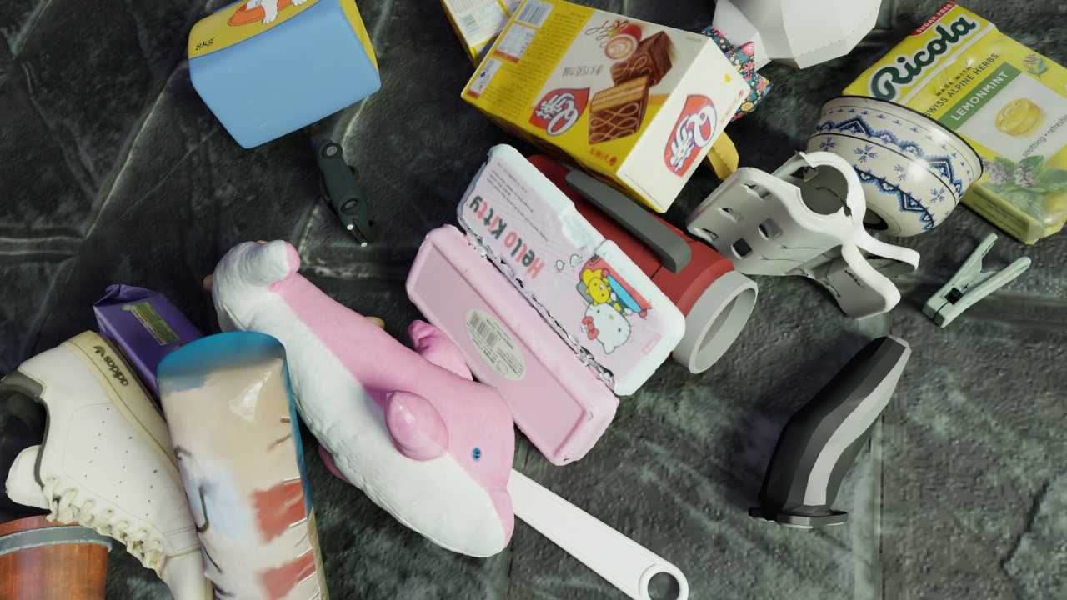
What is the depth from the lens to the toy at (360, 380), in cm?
52.2
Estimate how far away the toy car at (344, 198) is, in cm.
68.8
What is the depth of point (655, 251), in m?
0.521
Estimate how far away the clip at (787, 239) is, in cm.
53.4
